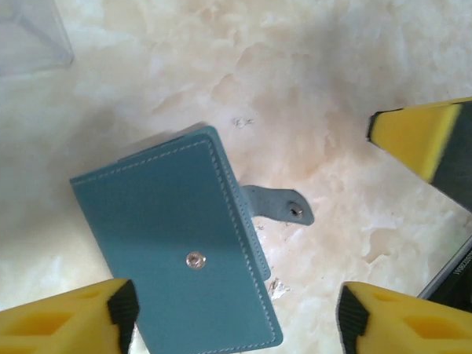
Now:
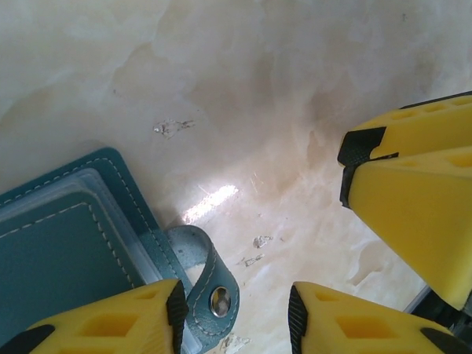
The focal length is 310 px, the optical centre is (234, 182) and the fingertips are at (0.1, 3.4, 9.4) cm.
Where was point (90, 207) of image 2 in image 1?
[210, 144]
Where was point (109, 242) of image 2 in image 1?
[218, 169]
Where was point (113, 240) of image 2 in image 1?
[220, 169]
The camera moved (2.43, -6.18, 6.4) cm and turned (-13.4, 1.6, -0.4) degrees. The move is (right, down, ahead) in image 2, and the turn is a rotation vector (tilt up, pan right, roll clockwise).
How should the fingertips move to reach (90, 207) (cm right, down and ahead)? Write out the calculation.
Same point in image 1: (210, 144)
Lens distortion: small
With the camera's turn undone = (210, 144) rotated by (13.4, -1.6, 0.4) degrees = (200, 66)
Parallax in y = 66 - 207 = -141 px
Pixels from centre = 66 - 182 = -116 px
Depth = (focal length * move down - pixels from centre * move ahead) / parallax = (310 * (-6.18) - (-116) * 6.4) / (-141) = (-1915.8 - (-742.4)) / (-141) = -1173.4 / (-141) = 8.3 cm
Right of the camera = (x - centre x) * depth / focal length = (90 - 234) * 8.3 / 310 = -3.9 cm
Down from the camera = (y - centre y) * depth / focal length = (207 - 182) * 8.3 / 310 = 0.7 cm
Offset = (right, down, depth) - fingertips = (-3.9, 0.7, 8.3) - (0.1, 3.4, 9.4) = (-4.0, -2.7, -1.1) cm
If I closed now, would that point be between the fingertips? no
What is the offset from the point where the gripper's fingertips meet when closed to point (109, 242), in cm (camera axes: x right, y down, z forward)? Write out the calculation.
Same point in image 1: (218, 169)
Lens distortion: small
With the camera's turn undone = (218, 169) rotated by (13.4, -1.6, 0.4) degrees = (209, 94)
Parallax in y = 94 - 242 = -148 px
Pixels from centre = 94 - 182 = -88 px
Depth = (focal length * move down - pixels from centre * move ahead) / parallax = (310 * (-6.18) - (-88) * 6.4) / (-148) = (-1915.8 - (-563.2)) / (-148) = -1352.6 / (-148) = 9.1 cm
Right of the camera = (x - centre x) * depth / focal length = (109 - 234) * 9.1 / 310 = -3.7 cm
Down from the camera = (y - centre y) * depth / focal length = (242 - 182) * 9.1 / 310 = 1.8 cm
Offset = (right, down, depth) - fingertips = (-3.7, 1.8, 9.1) - (0.1, 3.4, 9.4) = (-3.8, -1.6, -0.3) cm
If I closed now, would that point be between the fingertips? maybe
